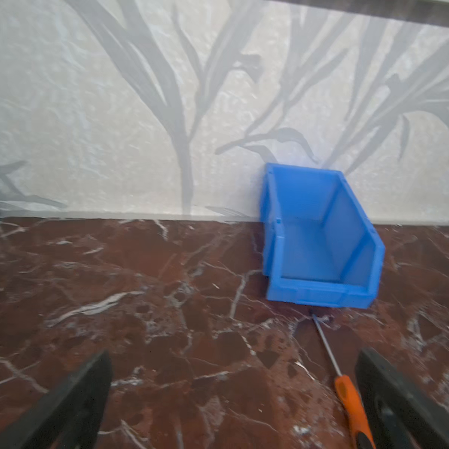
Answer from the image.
[INFO] the blue bin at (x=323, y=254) left/right from fingers: 176 mm right
[INFO] the screwdriver forward distance from tips along the approach axis: 87 mm
[INFO] TCP lateral offset to the screwdriver: 142 mm right
